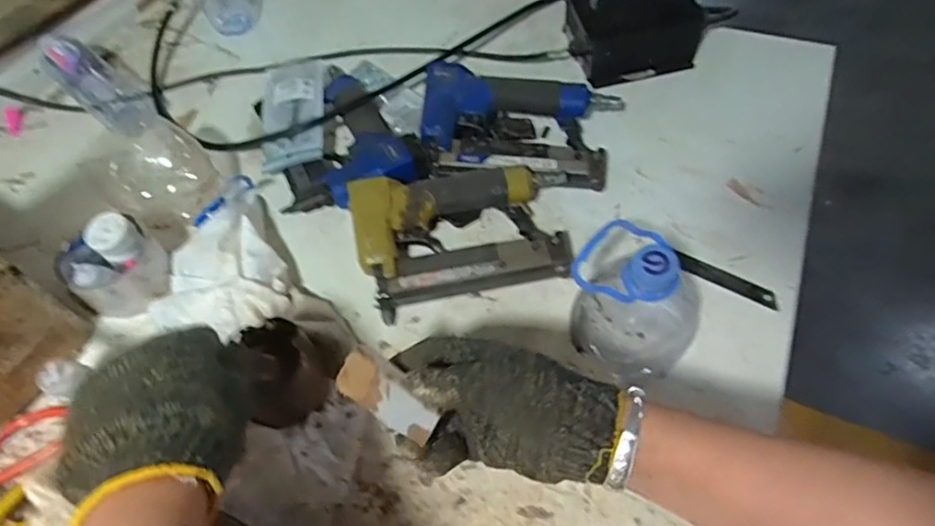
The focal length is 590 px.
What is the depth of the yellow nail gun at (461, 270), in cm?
55.1
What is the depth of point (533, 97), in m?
0.591
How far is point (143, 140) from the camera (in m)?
0.615
